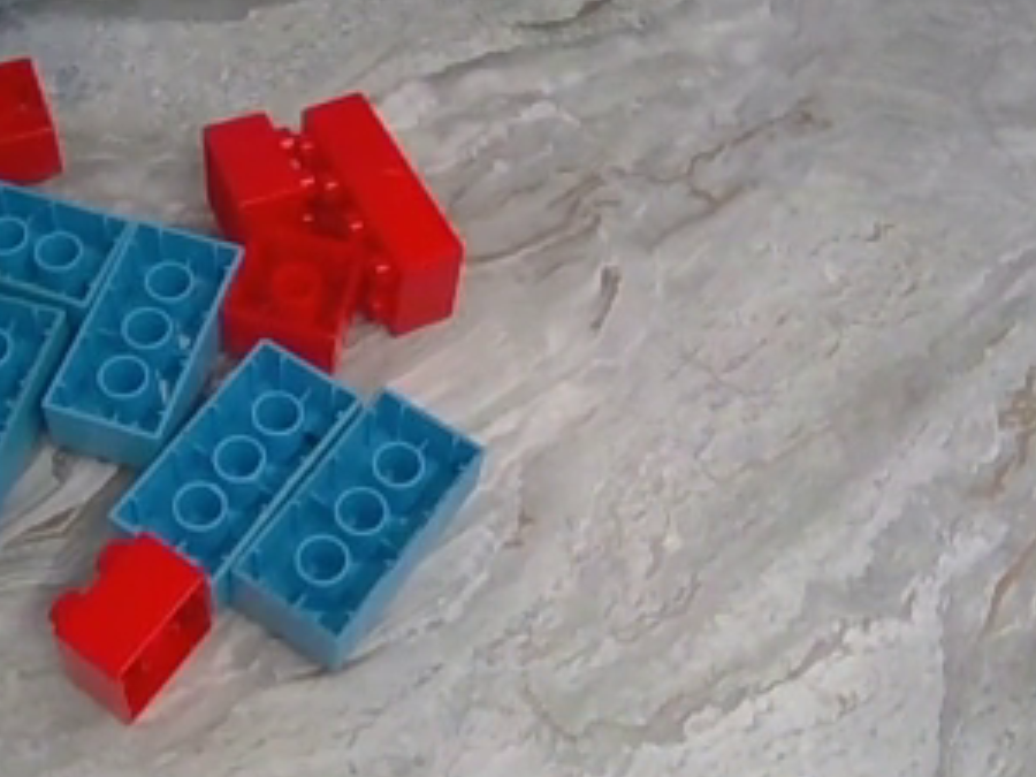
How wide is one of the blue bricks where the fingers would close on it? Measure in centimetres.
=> ~3.7 centimeters.
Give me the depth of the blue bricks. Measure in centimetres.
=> ~36.2 centimeters.
